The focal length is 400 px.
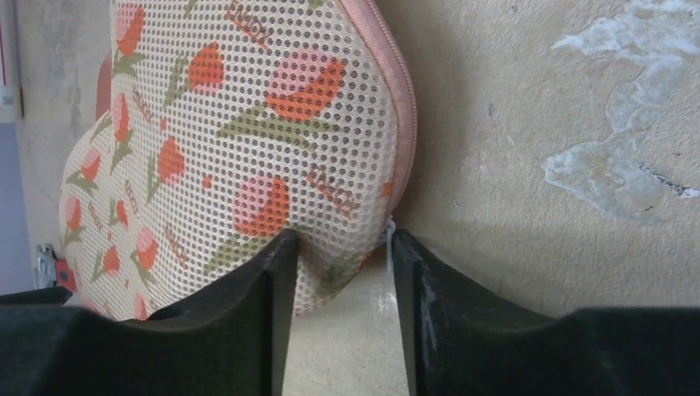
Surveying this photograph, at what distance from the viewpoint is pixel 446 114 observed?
14.4 cm

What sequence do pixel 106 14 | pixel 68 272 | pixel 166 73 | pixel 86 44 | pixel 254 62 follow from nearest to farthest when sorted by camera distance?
pixel 254 62, pixel 166 73, pixel 106 14, pixel 86 44, pixel 68 272

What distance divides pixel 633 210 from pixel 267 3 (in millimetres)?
125

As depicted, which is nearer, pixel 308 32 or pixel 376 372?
pixel 308 32

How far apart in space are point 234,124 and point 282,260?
57 mm

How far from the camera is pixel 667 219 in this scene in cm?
10.6

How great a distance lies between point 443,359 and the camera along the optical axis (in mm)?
68

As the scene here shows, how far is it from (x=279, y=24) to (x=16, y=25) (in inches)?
23.76

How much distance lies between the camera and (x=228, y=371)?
64 millimetres

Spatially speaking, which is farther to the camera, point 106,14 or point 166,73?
point 106,14

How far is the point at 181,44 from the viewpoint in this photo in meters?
0.15

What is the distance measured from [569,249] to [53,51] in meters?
0.53

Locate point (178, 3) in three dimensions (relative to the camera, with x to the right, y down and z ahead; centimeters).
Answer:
(-6.6, -7.5, 15.2)

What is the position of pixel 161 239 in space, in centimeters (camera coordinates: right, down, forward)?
(-8.4, 1.8, 17.8)

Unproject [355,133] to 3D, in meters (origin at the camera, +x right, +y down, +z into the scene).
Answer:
(0.002, -0.020, 0.123)

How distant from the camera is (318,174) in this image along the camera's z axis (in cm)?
13.0

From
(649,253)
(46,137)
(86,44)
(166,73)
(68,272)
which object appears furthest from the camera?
(46,137)

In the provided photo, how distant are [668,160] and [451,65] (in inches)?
2.78

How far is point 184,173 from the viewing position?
16.2 cm

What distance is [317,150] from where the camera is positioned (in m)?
0.13

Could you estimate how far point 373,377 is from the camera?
7.09 inches

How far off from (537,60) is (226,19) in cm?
10.3

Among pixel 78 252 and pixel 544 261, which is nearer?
pixel 544 261
